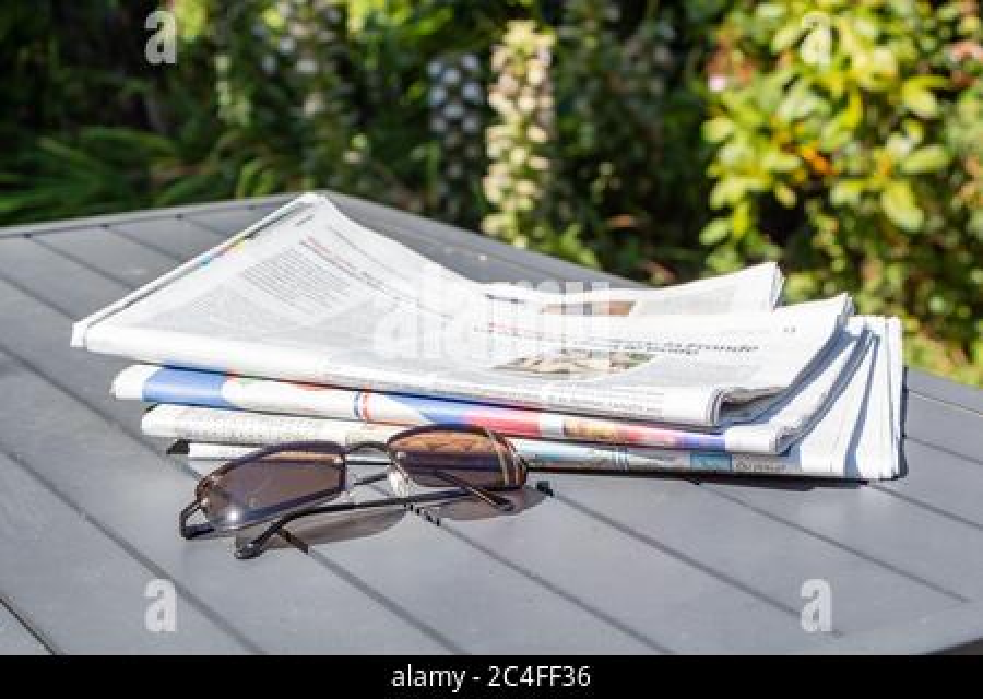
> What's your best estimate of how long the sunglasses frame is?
Approx. 13.4 cm
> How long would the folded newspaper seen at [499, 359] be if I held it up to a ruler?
Approx. 35.3 cm
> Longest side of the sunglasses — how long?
Approx. 13.5 cm
